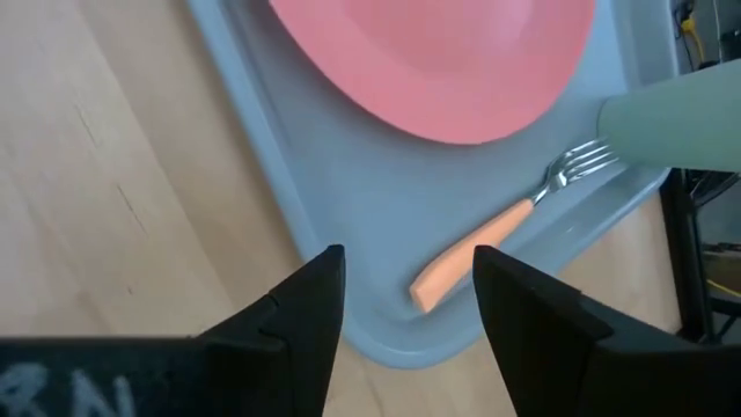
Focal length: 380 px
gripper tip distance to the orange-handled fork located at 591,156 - 25.2 cm
